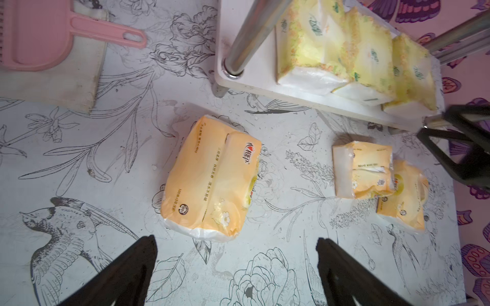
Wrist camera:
- how far forward along the gripper's axis is the lone orange pack at <212, 178> relative to the finger tips
a) 59 millimeters b) 109 millimeters
- b
- The gripper must shift which way to line up with the lone orange pack at <212, 178>, left or right?
a) right b) left
- b
